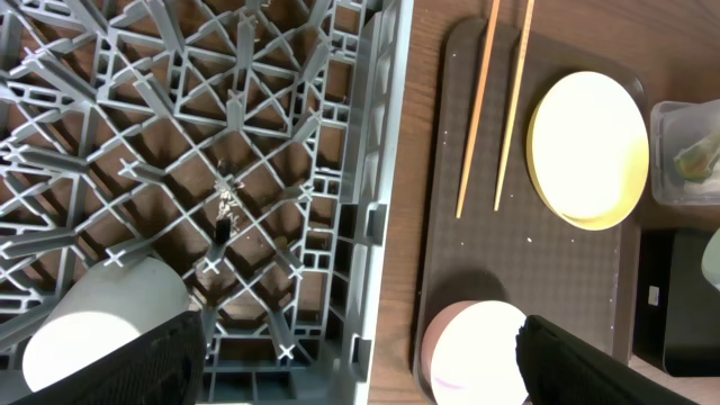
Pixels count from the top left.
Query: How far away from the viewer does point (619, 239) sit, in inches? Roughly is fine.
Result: 18 inches.
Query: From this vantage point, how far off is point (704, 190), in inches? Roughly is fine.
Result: 18 inches.
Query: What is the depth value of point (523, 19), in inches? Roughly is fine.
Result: 16 inches.
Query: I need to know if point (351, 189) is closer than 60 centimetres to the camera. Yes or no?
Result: Yes.
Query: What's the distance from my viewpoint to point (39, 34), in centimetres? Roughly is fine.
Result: 27 centimetres.
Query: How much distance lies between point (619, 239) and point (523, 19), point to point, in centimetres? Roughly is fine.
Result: 30 centimetres.
